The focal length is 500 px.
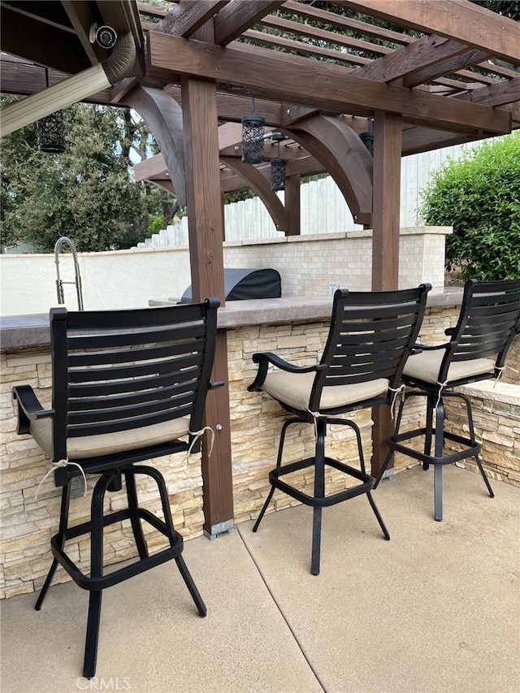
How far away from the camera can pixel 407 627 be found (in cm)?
184

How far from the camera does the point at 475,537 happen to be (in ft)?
7.97

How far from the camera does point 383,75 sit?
2748 millimetres

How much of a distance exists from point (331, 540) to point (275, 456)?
20.3 inches

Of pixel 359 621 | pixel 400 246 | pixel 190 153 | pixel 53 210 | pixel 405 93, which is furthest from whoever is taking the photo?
pixel 53 210

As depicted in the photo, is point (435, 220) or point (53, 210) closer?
point (435, 220)

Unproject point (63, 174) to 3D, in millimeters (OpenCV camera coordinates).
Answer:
(-4658, -4089, 11844)

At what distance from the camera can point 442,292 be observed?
3156mm

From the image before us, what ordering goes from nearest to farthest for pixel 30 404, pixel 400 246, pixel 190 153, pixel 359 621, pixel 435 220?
pixel 30 404, pixel 359 621, pixel 190 153, pixel 400 246, pixel 435 220

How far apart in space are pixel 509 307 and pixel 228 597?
75.2 inches

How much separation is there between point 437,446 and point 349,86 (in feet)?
6.45

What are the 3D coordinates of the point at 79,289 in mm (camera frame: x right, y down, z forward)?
(-1063, -334, 2934)

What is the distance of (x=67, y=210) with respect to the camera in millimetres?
12055

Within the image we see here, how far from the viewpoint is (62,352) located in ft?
4.44

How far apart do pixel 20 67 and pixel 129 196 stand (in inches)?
398

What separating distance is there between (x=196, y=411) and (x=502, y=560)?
158cm

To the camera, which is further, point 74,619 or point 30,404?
point 74,619

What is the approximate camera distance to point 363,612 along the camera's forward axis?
75.7 inches

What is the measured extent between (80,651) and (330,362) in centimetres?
138

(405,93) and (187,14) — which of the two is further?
(405,93)

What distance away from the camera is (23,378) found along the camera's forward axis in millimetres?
1974

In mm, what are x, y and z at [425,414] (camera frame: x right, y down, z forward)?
(1127, 465, 3400)

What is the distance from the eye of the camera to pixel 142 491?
2.32m
